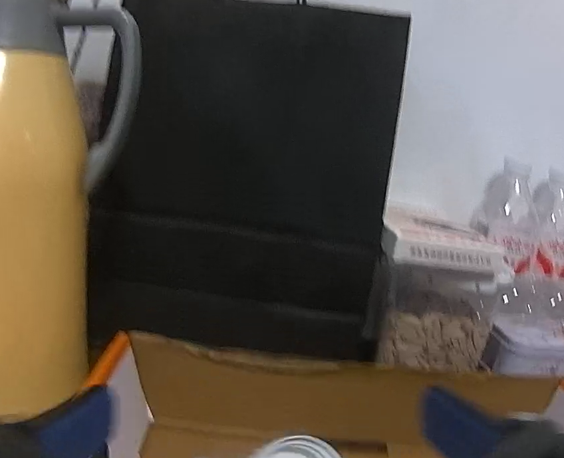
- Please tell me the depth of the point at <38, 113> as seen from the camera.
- 28.0 centimeters
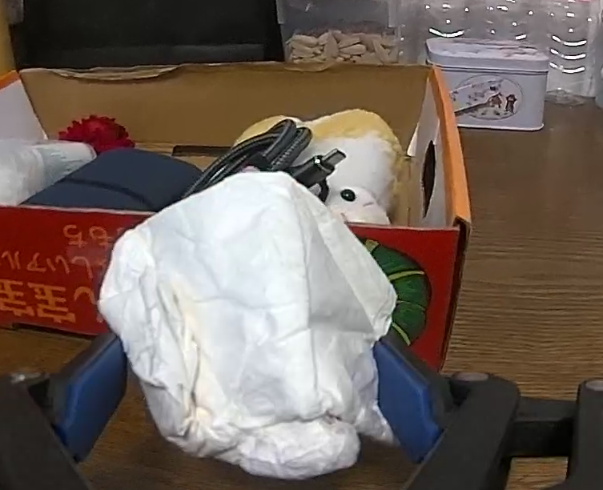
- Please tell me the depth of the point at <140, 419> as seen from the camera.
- 21.3 centimeters
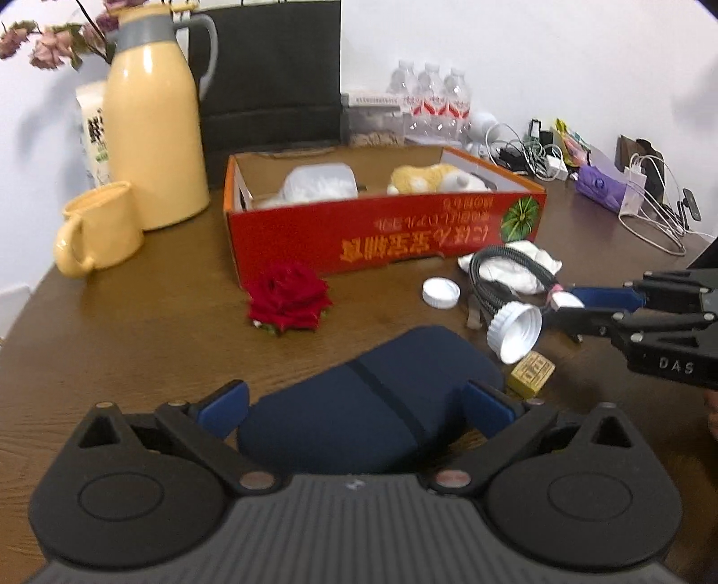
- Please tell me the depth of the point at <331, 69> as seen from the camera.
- 45.5 centimeters
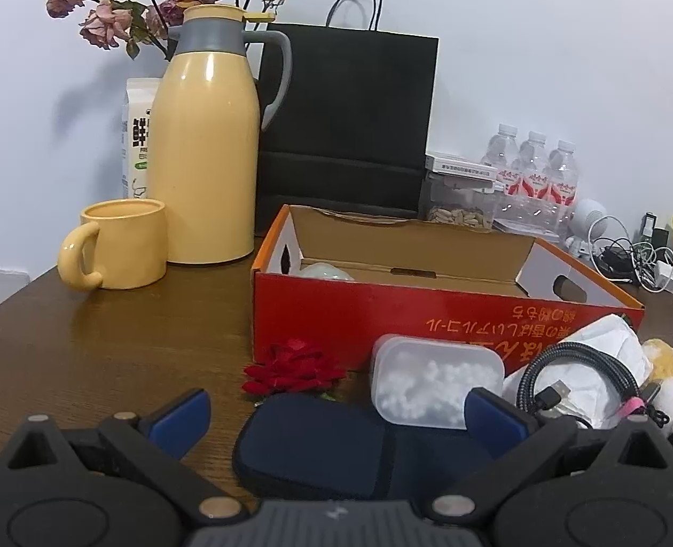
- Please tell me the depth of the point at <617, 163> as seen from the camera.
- 65.6 centimeters
